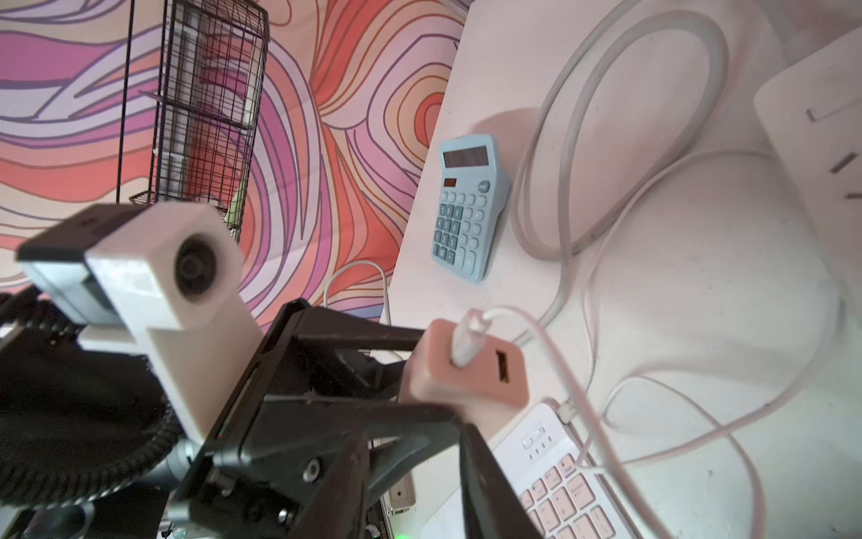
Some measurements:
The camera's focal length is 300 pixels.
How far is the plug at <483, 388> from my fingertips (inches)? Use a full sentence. The gap between the jaw tips and the plug at <483, 388> is about 1.2 inches.
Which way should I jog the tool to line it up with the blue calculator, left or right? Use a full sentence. Relative to the gripper, the blue calculator is on the right.
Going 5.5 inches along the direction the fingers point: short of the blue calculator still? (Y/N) Y
